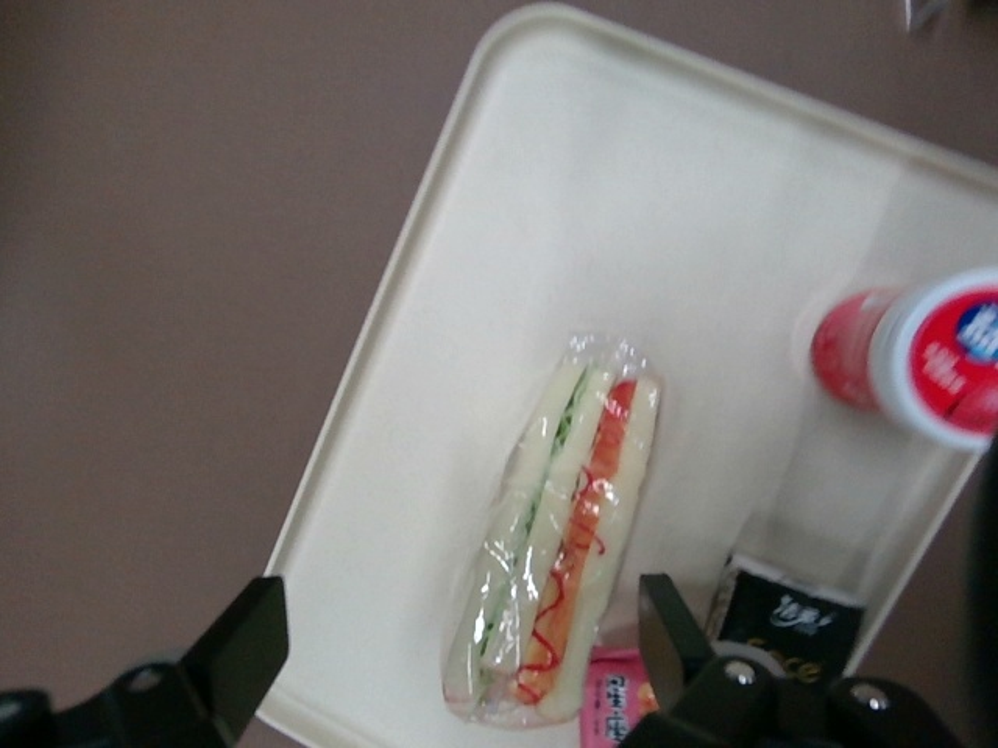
How much should the claw move across and up or down to aim at the red-and-white bottle at column 919, row 351?
1: left 0.14 m, then up 0.06 m
2: left 0.14 m, then down 0.06 m
3: right 0.14 m, then down 0.06 m
4: right 0.14 m, then up 0.06 m
4
How much should the claw move across and up or down to aim at the small black carton at column 788, row 620?
1: left 0.13 m, then down 0.06 m
2: right 0.13 m, then up 0.06 m
3: left 0.13 m, then up 0.06 m
4: right 0.13 m, then down 0.06 m
4
From where this photo was taken, how far away is the small black carton at column 788, row 620?
1: 0.06 m
2: 0.25 m
3: 0.12 m
2
Along the gripper's forward direction, how far do the fingertips have left to the sandwich at column 554, row 538?
1: 0.02 m
2: 0.04 m
3: 0.01 m
4: 0.07 m
4
How far in front of the end effector tip, along its axis, is the red-and-white bottle at column 919, row 351?
1: 0.02 m
2: 0.03 m
2
